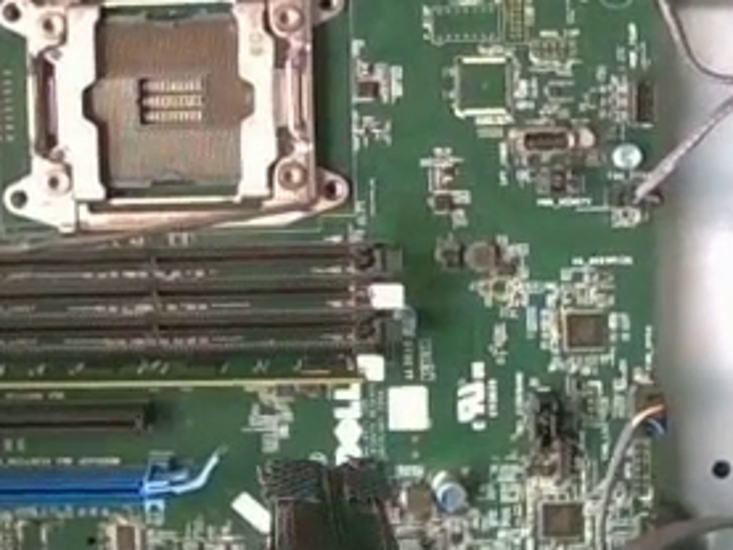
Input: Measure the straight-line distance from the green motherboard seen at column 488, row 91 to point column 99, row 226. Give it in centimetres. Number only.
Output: 12.3
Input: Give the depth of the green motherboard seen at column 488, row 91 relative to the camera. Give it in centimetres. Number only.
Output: 31.1
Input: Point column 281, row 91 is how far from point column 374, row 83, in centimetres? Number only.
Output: 2.8
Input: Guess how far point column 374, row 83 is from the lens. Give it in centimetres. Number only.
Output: 30.7
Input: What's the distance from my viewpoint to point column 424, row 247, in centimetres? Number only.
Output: 31.7
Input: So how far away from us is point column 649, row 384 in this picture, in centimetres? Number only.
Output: 32.7
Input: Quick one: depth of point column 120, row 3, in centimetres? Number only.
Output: 29.8
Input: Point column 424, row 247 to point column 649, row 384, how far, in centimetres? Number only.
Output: 8.0
